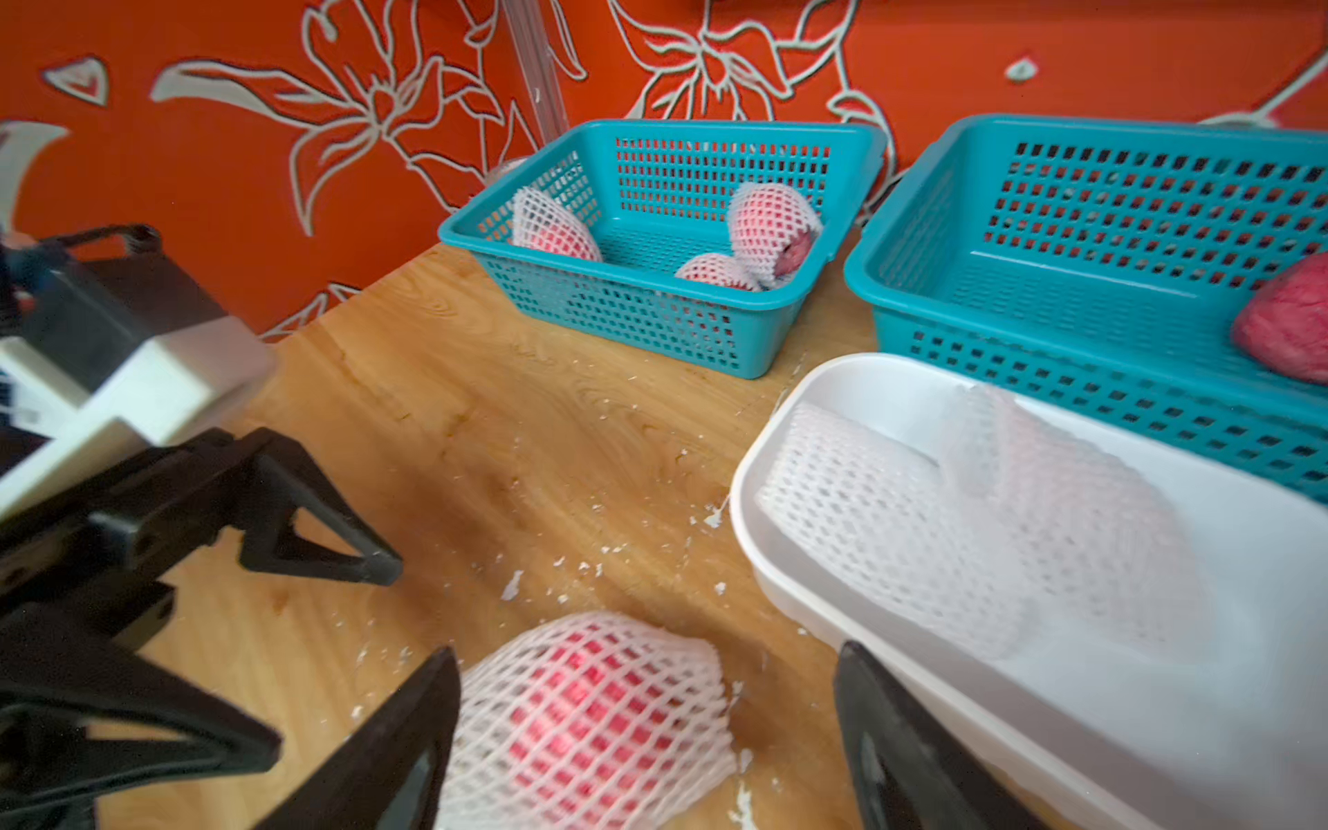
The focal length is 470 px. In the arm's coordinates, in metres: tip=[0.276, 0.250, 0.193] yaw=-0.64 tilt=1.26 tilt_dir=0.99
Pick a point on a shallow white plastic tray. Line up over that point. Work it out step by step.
Shallow white plastic tray: pixel (1145, 741)
Spot straight below the gripper: (709, 791)
Gap right in the picture ≈ 0.193 m
Gap up in the picture ≈ 0.019 m
Picture right, in the arm's axes = (cos(yaw), sin(yaw)) = (cos(-0.64), sin(-0.64)) = (0.802, -0.597)
Picture up, in the arm's axes = (-sin(yaw), cos(yaw)) = (0.597, 0.802)
Move = gap right × picture right + gap up × picture up = 0.193 × (0.802, -0.597) + 0.019 × (0.597, 0.802) = (0.166, -0.100) m
Target = tip + move = (0.276, 0.250) + (0.166, -0.100) = (0.442, 0.150) m
Distance to move = √(0.166² + (-0.100)²) = 0.194 m
Already lined up (within 0.02 m)? 0.194 ≥ 0.02, so no
